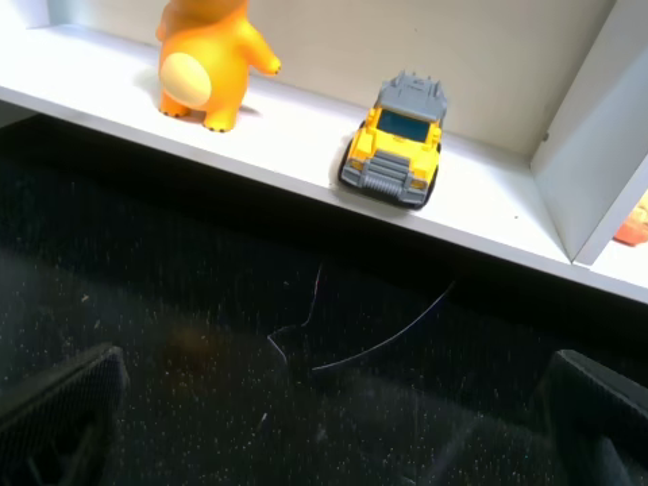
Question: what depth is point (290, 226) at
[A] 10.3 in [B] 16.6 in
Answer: [B]

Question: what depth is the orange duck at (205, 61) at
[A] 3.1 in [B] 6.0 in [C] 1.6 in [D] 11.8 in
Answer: [D]

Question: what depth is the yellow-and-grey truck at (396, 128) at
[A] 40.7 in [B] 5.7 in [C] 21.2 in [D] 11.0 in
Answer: [D]

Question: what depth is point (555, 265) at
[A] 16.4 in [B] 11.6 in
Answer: [B]

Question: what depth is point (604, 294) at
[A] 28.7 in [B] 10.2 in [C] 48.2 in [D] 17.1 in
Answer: [D]

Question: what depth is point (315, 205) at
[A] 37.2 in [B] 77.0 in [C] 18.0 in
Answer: [C]

